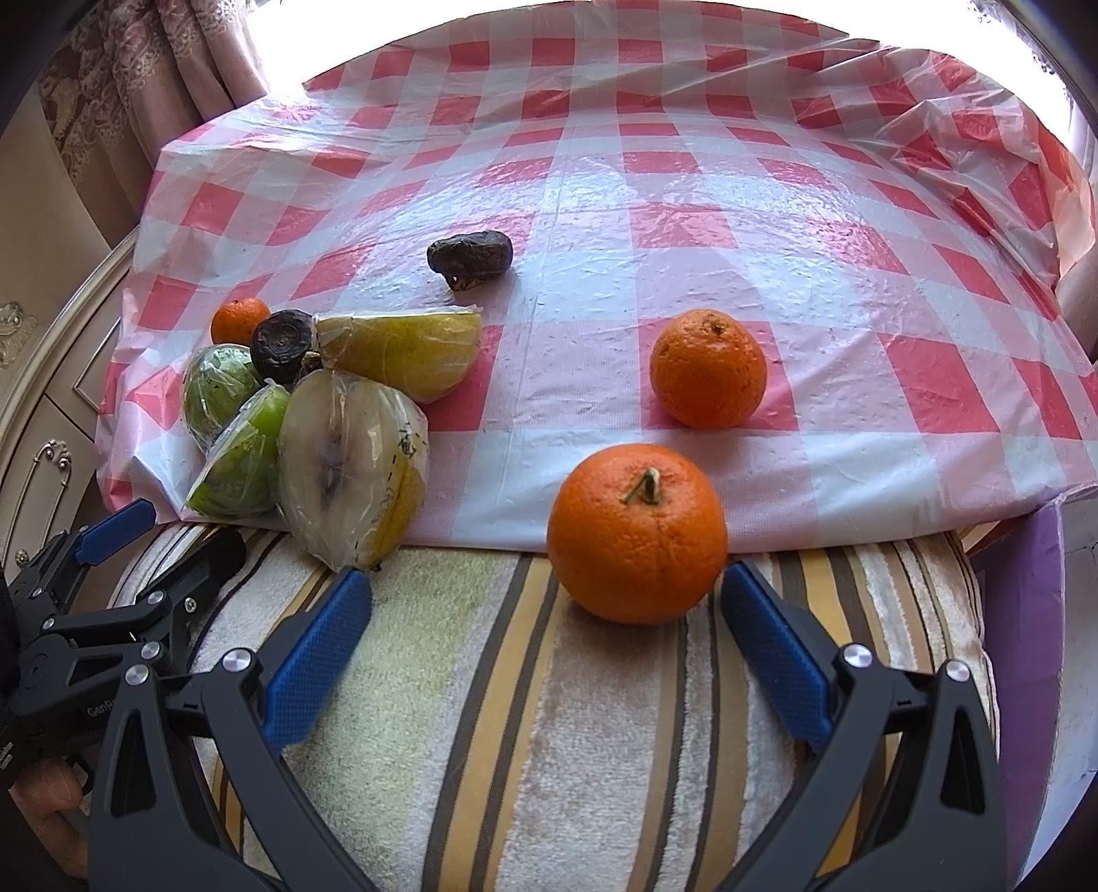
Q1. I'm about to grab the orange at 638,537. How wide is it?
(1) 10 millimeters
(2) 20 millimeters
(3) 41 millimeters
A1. 3

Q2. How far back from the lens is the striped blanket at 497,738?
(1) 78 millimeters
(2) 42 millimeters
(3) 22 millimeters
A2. 1

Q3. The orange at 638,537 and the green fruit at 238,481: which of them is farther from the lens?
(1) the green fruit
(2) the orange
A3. 1

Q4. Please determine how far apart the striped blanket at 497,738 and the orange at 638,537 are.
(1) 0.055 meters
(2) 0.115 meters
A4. 1

